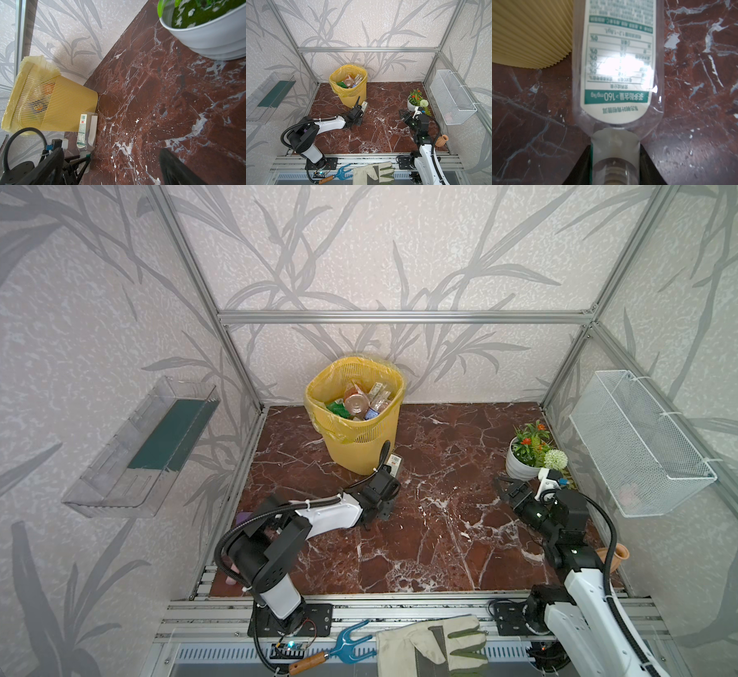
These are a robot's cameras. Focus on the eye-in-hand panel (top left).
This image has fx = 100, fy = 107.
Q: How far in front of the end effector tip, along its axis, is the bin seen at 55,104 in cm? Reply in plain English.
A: It's 26.7 centimeters.
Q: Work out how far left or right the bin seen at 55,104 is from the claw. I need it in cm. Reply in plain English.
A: Approximately 19.7 centimeters to the left.
